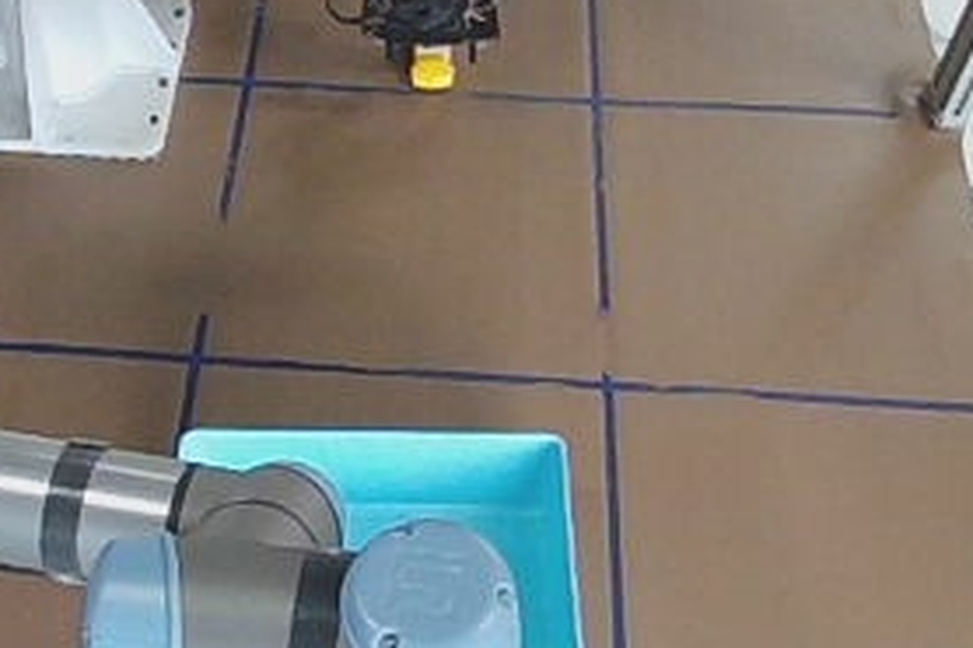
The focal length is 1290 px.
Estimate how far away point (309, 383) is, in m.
1.235
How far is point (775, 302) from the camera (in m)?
1.299
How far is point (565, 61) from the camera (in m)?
1.504
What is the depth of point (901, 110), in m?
1.456
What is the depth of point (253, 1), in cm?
156.8
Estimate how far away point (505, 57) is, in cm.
150.8
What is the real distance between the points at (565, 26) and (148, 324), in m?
0.642
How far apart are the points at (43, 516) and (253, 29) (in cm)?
98.0
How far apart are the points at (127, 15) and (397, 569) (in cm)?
103.7
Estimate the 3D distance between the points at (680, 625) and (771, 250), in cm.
45.1
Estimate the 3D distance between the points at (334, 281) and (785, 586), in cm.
52.3
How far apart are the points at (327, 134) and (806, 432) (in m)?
0.603
